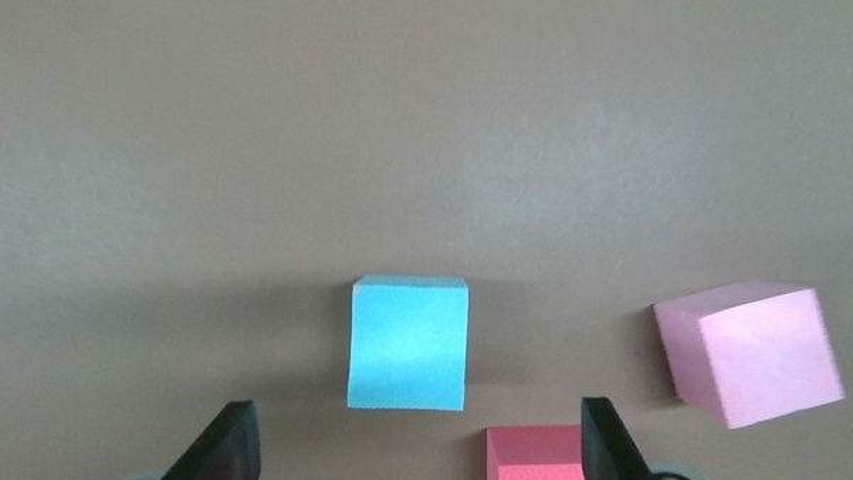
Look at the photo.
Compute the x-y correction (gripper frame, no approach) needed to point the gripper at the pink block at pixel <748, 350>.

To center the pink block at pixel <748, 350> on the tool axis, the gripper moves 159 millimeters to the right and 26 millimeters down.

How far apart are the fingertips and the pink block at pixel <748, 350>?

The pink block at pixel <748, 350> is 195 millimeters away.

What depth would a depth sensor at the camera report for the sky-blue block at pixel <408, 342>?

It's about 271 millimeters away.

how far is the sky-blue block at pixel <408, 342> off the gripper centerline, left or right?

Maybe 13 millimeters to the left.

